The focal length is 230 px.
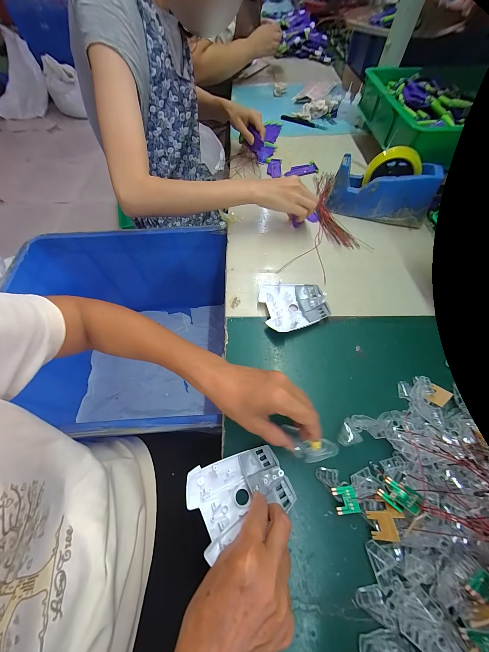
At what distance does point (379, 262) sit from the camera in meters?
0.457

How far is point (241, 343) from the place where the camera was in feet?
1.223

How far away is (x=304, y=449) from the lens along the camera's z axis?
0.274 meters

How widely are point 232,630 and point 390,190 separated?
64.4 centimetres

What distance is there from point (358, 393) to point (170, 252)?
1.859ft

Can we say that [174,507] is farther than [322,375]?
Yes

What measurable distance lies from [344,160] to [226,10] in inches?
15.81

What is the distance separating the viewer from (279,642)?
17.0 cm

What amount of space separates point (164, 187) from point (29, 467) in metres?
0.436

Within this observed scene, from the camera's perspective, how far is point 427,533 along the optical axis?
0.243 meters

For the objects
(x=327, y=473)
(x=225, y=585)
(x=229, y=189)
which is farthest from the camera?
(x=229, y=189)

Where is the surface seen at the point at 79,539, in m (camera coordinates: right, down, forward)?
(-0.190, 0.246, 0.265)

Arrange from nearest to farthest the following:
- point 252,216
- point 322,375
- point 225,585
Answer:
1. point 225,585
2. point 322,375
3. point 252,216

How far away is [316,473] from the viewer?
288 millimetres

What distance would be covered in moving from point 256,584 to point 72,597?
0.738 feet

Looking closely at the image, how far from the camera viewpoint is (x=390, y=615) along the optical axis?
0.224 metres

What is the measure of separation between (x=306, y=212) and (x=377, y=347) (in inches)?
11.30

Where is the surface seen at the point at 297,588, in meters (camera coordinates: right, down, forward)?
(0.055, 0.271, 0.237)

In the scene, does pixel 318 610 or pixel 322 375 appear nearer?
pixel 318 610

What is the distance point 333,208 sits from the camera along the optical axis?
52.1 centimetres

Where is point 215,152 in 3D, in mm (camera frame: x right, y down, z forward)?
(-129, -759, 1008)

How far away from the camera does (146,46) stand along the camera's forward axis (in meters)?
0.398
